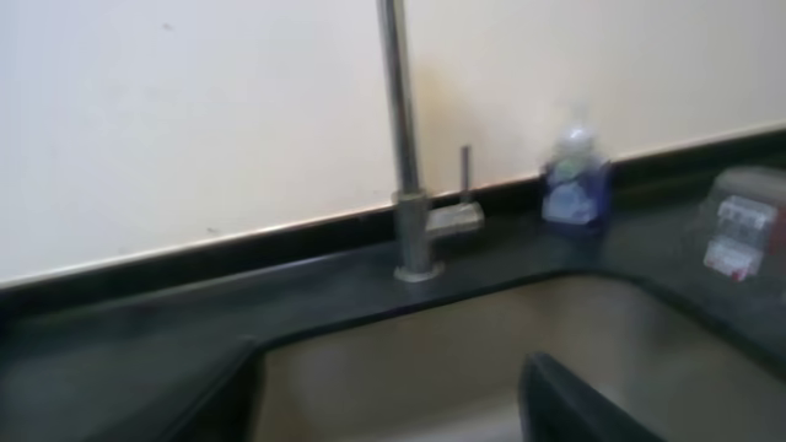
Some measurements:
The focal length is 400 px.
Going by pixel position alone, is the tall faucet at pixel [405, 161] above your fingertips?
Yes.
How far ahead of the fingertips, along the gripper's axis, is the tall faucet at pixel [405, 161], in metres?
Approx. 0.292 metres.
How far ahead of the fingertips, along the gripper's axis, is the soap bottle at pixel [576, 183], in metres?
Approx. 0.338 metres.
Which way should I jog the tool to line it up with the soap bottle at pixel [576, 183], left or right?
Right, that's it.
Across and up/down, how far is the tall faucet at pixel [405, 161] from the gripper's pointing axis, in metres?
In the gripper frame, pointing the fingers straight at the tall faucet at pixel [405, 161] calls for a shift of 0.008 metres right and 0.054 metres down.
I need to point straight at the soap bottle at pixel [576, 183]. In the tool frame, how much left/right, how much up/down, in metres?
It's 0.196 metres right and 0.094 metres down in the gripper's frame.
